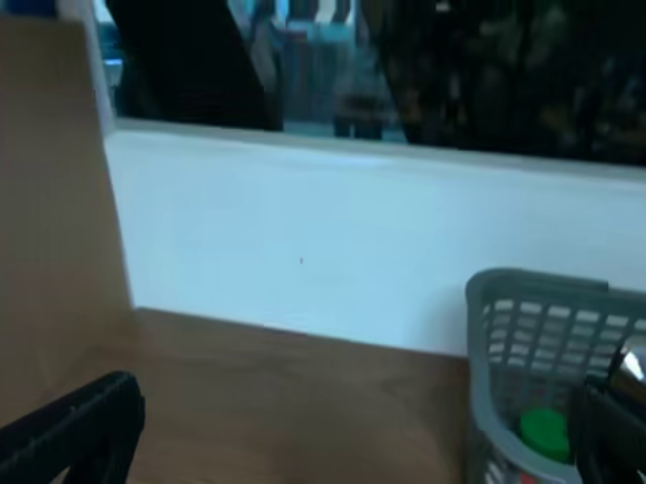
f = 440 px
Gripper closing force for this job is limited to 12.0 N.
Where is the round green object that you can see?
In the grey basket

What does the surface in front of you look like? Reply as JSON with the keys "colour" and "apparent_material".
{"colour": "brown", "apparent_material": "wood"}

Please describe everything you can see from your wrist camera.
A brown, wood-like surface sits in front of a low white panel, with dark, reflective glass above it and a brown upright panel on the left. A grey plastic basket with a slotted side stands on the right and holds a few items. Black gripper fingers show at the lower left and lower right edges.

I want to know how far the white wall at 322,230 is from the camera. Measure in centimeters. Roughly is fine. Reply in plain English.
Roughly 76 centimeters from the viewpoint.

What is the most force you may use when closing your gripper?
12.0 N

